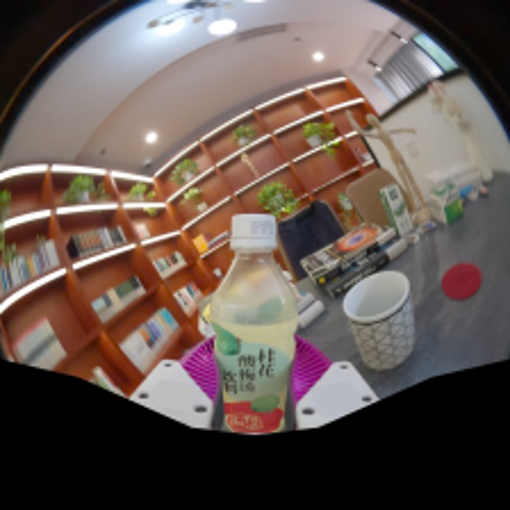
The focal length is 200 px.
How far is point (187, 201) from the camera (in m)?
2.524
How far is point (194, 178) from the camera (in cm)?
228.2
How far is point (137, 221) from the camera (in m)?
2.031
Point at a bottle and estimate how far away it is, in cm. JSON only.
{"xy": [251, 331], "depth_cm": 9.5}
